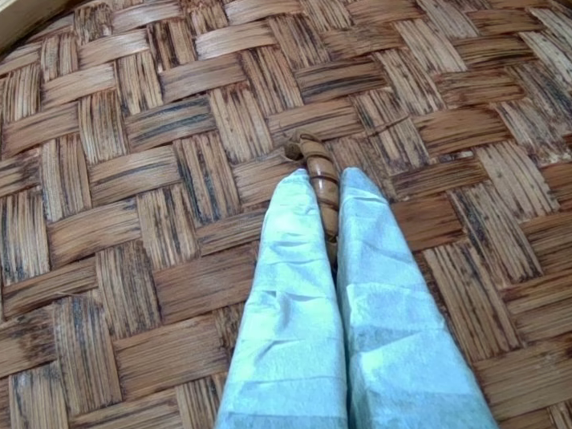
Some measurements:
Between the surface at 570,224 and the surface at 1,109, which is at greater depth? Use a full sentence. Of the two, the surface at 570,224 and the surface at 1,109, the farther is the surface at 1,109.
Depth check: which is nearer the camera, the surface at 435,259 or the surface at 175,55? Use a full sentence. The surface at 435,259 and the surface at 175,55 differ in depth, and the closer of them is the surface at 435,259.
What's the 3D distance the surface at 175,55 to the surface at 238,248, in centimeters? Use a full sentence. The estimated distance from the surface at 238,248 to the surface at 175,55 is 7.3 cm.
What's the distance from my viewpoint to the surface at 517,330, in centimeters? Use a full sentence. In camera coordinates, the surface at 517,330 has a depth of 11.9 cm.
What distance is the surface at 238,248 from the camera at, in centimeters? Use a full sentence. In this image, the depth of the surface at 238,248 is roughly 13.1 cm.
